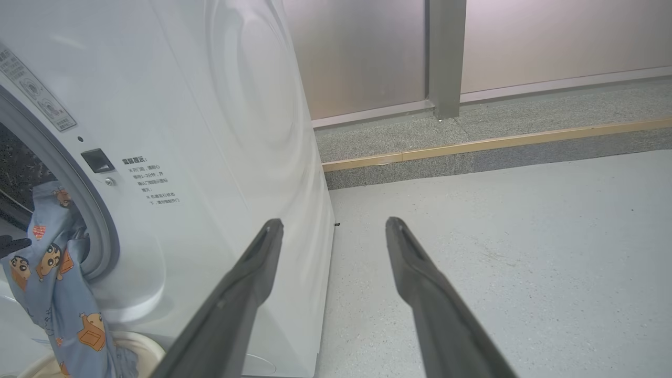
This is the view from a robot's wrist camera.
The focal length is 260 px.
<question>camera to point [222, 197] distance pls
A: 15.1 inches B: 9.7 inches C: 6.2 inches D: 23.4 inches</question>
<answer>B: 9.7 inches</answer>
<question>What's the z-distance of point [508, 137] from the camera?
A: 23.5 inches B: 33.1 inches C: 46.6 inches</question>
<answer>B: 33.1 inches</answer>
<question>Need depth of point [479, 166] from the camera.
A: 35.1 inches B: 60.6 inches</question>
<answer>A: 35.1 inches</answer>
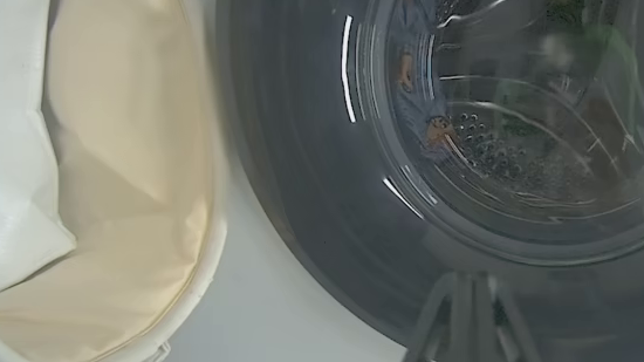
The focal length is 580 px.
<question>camera to point [271, 15] distance pls
A: 17.2 inches B: 9.2 inches</question>
<answer>A: 17.2 inches</answer>
<question>What's the z-distance of point [216, 205] from the camera?
A: 3.3 inches B: 6.0 inches C: 20.0 inches D: 11.0 inches</question>
<answer>C: 20.0 inches</answer>
<question>Need depth of point [280, 158] from the camera.
A: 46.0 inches B: 73.2 inches C: 28.9 inches D: 18.2 inches</question>
<answer>D: 18.2 inches</answer>
